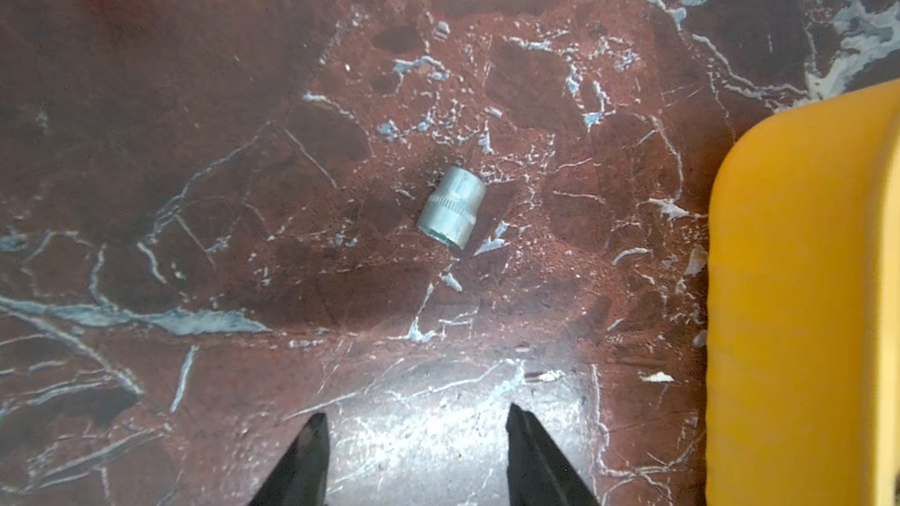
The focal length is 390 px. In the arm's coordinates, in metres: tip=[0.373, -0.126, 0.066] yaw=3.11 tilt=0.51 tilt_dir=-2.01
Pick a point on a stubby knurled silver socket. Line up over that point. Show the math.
Stubby knurled silver socket: pixel (446, 221)
Going straight down, the gripper lands at: (392, 355)
Offset right in the picture ≈ 0.016 m
Offset up in the picture ≈ 0.047 m
Picture right, in the arm's axes = (cos(yaw), sin(yaw)) = (cos(3.11), sin(3.11)) = (-1.000, 0.032)
Picture up, in the arm's axes = (-sin(yaw), cos(yaw)) = (-0.032, -1.000)
Move = offset right × picture right + offset up × picture up = 0.016 × (-1.000, 0.032) + 0.047 × (-0.032, -1.000) = (-0.018, -0.046) m
Goal = tip + move = (0.373, -0.126) + (-0.018, -0.046) = (0.355, -0.172) m
Length of the move = √((-0.018)² + (-0.046)²) = 0.049 m
Lined up already (within 0.02 m)? 0.049 ≥ 0.02, so no
